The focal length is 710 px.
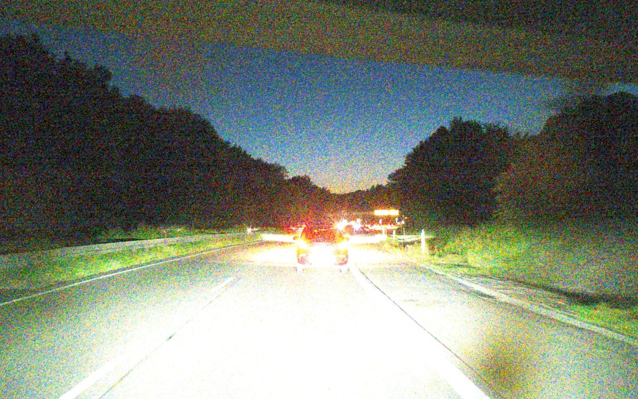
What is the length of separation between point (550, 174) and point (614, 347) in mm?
19422

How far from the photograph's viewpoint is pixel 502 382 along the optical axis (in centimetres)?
708

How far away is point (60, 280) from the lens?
17.8 m

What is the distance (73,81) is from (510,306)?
68309 mm

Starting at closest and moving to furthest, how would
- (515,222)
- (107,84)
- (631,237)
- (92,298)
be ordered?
(92,298) → (631,237) → (515,222) → (107,84)

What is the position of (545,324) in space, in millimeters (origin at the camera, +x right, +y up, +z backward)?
(3694, -1945, -11539)

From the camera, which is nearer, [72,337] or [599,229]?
[72,337]

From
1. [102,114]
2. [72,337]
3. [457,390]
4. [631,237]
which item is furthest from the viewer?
[102,114]

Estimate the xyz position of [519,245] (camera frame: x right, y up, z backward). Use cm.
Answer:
(766, -166, -2704)

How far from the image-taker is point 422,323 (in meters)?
11.4

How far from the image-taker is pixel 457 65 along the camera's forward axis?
66.1ft

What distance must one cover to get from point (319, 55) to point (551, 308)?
877 centimetres

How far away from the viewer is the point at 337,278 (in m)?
20.7

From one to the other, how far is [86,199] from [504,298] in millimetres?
65031

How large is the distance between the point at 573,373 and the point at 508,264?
17651 mm

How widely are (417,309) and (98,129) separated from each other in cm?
5950

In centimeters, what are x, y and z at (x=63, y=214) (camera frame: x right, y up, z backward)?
(-2510, -144, -6956)

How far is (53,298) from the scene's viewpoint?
46.8 feet

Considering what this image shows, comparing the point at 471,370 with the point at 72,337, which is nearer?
the point at 471,370

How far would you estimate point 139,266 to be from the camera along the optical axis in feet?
80.6

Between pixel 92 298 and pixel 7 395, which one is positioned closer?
pixel 7 395

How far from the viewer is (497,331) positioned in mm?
10703

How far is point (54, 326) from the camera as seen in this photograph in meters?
10.3
